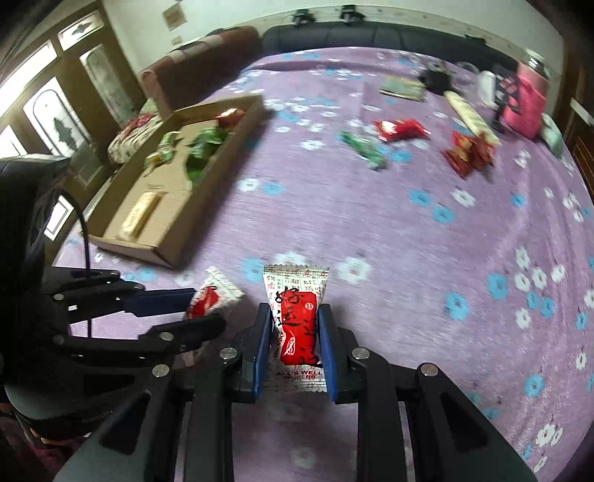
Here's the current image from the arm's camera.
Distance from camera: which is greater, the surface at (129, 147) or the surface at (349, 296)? the surface at (129, 147)
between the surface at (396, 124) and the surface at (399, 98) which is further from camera the surface at (399, 98)
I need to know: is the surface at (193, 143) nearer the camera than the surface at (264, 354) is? no
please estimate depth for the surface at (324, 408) about 12.2 cm
